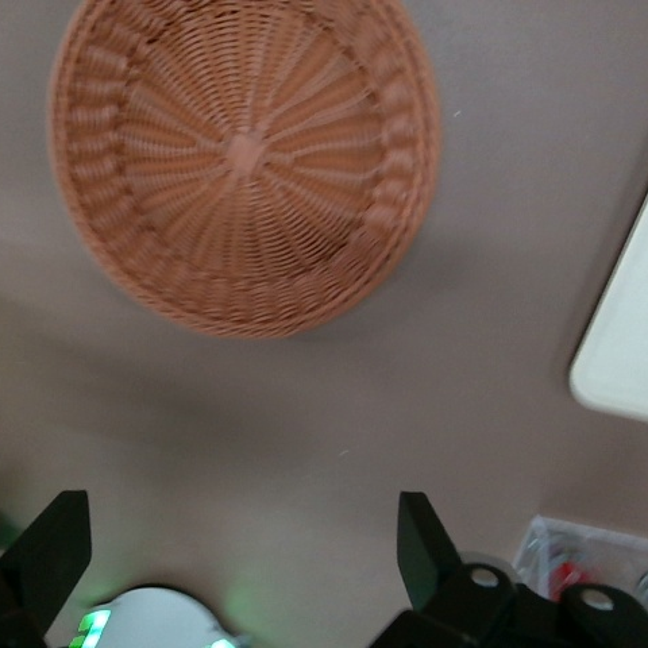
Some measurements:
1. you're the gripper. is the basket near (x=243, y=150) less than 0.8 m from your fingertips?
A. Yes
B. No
A. Yes
